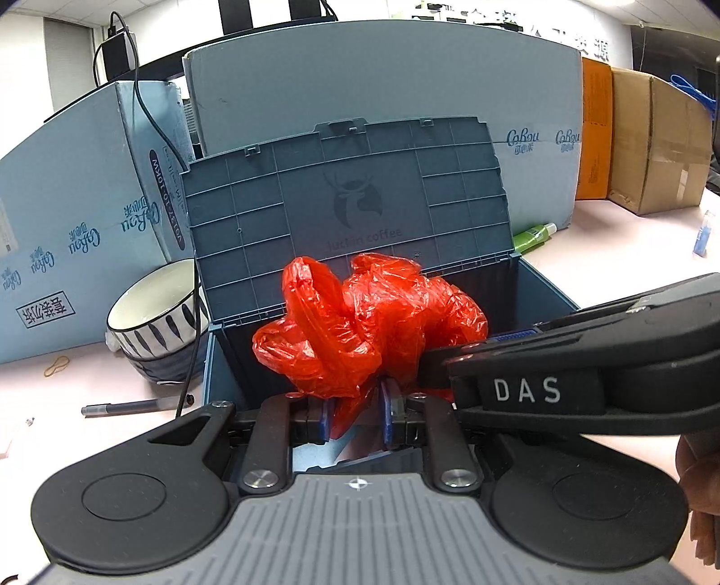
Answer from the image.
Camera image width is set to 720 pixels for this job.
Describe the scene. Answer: A black gripper holds a crumpled red plastic bag at an open dark blue-grey crate with its lid raised. Striped bowls and a pen sit on the pale table to the left. Light blue cartons stand behind the crate, with orange and brown boxes to the right.
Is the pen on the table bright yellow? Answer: No, it's dark, black or grey.
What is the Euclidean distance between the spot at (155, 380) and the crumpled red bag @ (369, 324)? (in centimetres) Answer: Around 23.3 cm
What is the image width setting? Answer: 720 pixels.
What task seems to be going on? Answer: Moving a red plastic bag into or out of a crate.
